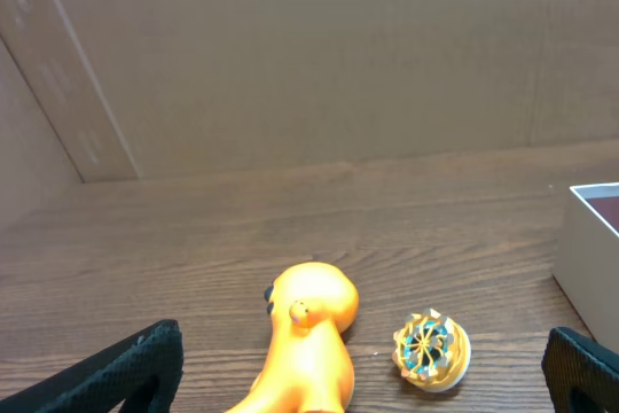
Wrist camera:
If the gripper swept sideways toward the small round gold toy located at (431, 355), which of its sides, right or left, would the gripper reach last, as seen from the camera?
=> Right.
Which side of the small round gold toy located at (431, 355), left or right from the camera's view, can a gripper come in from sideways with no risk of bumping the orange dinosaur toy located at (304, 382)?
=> Right.
